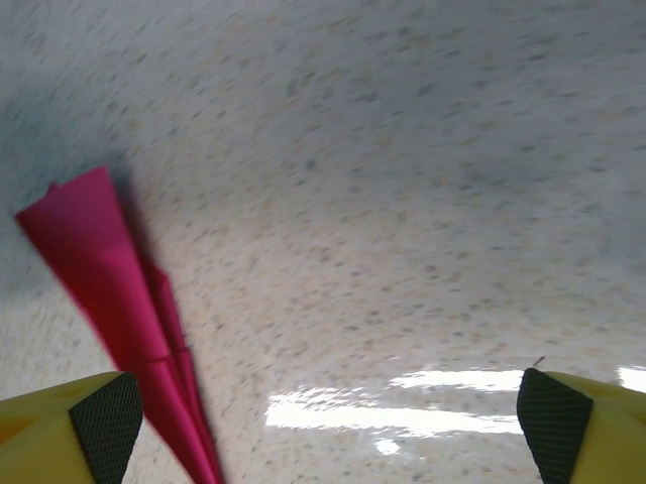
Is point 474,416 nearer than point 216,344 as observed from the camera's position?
Yes

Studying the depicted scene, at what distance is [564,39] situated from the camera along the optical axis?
124 mm

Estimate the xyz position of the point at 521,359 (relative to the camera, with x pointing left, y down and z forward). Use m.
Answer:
(-0.070, 0.040, 0.140)

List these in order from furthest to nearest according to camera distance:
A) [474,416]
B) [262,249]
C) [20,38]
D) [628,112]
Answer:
[20,38], [262,249], [474,416], [628,112]

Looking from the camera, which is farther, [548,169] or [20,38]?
[20,38]

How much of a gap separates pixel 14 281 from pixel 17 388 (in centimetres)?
7.1

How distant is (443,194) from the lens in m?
0.143

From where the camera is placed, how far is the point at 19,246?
234 millimetres

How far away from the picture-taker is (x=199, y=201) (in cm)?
18.3

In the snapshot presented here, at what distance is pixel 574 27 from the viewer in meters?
0.123

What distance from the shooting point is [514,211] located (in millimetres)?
135

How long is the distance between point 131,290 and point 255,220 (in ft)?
0.241

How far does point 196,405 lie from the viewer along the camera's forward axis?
19.3cm

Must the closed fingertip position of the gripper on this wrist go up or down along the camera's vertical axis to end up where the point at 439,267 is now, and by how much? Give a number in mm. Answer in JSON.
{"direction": "up", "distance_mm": 27}

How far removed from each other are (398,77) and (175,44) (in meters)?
0.105

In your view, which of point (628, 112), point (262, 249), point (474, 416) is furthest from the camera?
point (262, 249)

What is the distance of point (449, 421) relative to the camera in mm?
152

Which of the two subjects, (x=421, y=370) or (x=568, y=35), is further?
(x=421, y=370)

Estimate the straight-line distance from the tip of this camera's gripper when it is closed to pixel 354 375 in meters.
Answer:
0.075

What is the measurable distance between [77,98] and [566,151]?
0.226m

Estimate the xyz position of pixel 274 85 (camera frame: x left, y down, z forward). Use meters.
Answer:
(0.021, -0.067, 0.163)

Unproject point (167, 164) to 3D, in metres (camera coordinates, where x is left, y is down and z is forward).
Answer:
(0.075, -0.039, 0.187)

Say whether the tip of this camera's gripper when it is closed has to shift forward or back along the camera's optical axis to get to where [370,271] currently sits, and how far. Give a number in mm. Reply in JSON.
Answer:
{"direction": "forward", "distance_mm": 64}

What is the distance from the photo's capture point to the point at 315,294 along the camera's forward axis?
166 mm

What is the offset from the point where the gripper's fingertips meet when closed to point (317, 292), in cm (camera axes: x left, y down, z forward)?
(0.4, -1.5, 7.3)

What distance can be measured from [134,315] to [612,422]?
189 mm

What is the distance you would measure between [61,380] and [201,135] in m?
0.175
